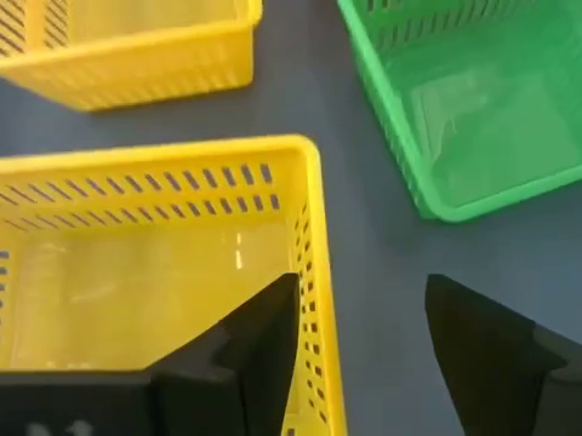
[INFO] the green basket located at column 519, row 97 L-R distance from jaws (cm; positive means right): +8.7
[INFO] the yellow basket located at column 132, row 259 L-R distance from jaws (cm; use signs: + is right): -9.8
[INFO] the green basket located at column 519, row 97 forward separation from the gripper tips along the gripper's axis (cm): 11.2
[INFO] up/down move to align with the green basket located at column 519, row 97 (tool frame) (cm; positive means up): +4.7
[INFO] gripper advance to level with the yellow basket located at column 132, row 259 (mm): 62
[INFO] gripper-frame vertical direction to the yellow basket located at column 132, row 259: down
